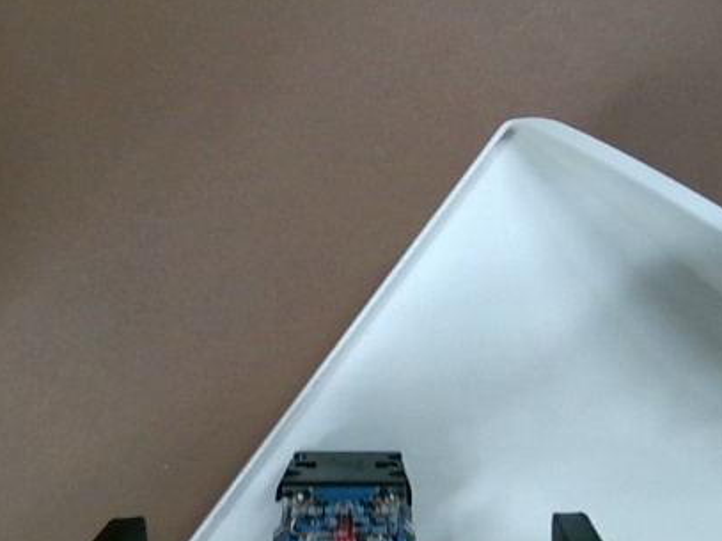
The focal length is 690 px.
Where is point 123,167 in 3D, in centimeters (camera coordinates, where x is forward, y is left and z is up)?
(27.9, 9.4, 4.1)

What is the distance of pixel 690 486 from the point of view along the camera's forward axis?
0.23m

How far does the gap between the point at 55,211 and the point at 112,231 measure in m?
0.02

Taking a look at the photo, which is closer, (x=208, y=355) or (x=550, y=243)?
(x=550, y=243)

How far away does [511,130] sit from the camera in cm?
23.4

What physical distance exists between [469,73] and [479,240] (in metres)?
0.08

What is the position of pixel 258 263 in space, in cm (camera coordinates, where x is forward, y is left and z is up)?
(27.9, 4.1, 0.3)

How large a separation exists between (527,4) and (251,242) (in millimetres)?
145

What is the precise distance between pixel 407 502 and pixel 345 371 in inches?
2.36

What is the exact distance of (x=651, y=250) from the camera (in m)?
0.22

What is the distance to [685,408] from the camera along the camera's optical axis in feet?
0.76

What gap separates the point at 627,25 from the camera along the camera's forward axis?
26.7 cm

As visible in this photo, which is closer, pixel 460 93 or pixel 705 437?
pixel 705 437

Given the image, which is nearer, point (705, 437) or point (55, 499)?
point (705, 437)

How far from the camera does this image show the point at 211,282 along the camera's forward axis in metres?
0.28

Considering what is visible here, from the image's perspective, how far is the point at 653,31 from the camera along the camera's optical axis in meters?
0.27

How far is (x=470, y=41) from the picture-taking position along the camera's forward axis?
0.886ft

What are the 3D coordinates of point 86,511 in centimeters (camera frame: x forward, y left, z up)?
(28.8, 11.4, -10.0)

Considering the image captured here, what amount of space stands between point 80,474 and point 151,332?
67 mm

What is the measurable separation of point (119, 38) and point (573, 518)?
0.24 metres

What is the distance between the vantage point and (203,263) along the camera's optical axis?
28.0 cm
